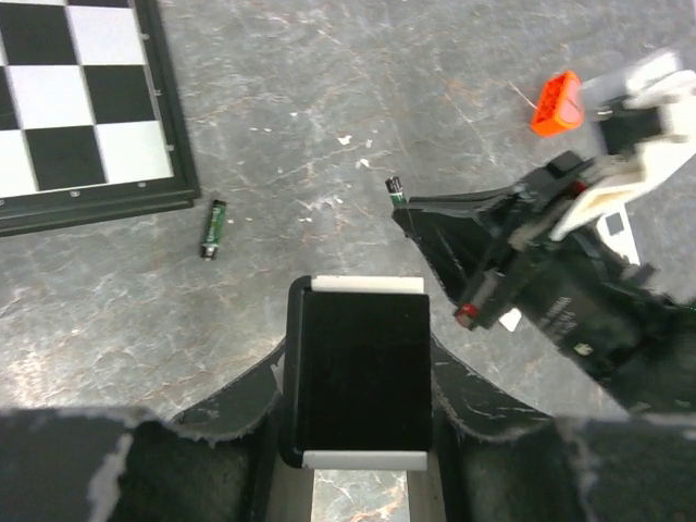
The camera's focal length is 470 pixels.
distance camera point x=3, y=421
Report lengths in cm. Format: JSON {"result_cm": 3.5}
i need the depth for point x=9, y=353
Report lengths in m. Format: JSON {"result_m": 0.283}
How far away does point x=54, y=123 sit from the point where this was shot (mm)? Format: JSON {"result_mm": 270}
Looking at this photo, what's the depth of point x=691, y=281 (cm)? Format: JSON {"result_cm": 59.5}
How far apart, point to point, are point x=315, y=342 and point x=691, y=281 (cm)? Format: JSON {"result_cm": 69.3}
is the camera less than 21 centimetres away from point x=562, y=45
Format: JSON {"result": false}
